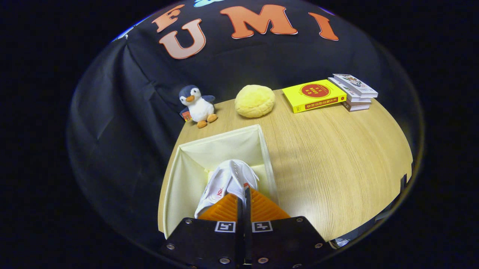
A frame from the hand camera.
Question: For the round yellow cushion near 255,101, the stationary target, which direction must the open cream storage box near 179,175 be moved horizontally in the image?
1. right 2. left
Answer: 1

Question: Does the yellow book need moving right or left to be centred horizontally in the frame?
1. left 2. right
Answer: 1

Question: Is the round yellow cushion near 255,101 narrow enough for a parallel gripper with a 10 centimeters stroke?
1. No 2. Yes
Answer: 1

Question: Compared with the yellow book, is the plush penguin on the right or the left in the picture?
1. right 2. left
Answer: 2

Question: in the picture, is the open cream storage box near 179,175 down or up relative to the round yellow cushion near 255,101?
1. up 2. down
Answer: 2

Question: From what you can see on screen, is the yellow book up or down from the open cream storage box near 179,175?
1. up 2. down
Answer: 1

